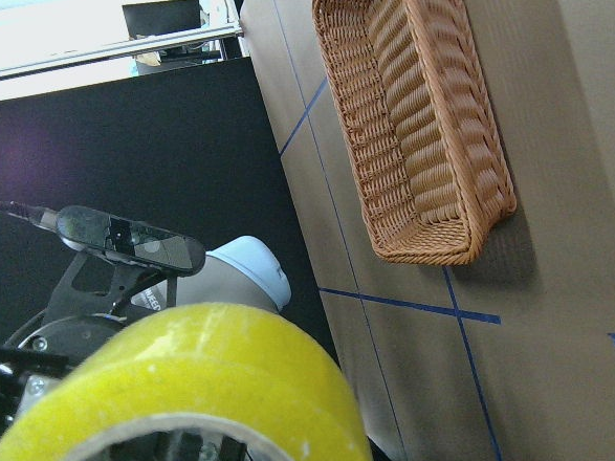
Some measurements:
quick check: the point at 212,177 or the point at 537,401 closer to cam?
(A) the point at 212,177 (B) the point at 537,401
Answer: (B)
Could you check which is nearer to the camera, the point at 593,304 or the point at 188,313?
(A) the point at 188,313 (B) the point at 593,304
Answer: (A)
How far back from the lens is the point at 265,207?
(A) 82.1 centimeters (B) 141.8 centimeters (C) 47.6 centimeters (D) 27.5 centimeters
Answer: (B)
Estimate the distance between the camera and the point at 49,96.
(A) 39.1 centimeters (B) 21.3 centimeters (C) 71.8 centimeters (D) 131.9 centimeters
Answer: (D)
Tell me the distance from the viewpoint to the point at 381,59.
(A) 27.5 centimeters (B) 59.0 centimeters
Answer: (B)
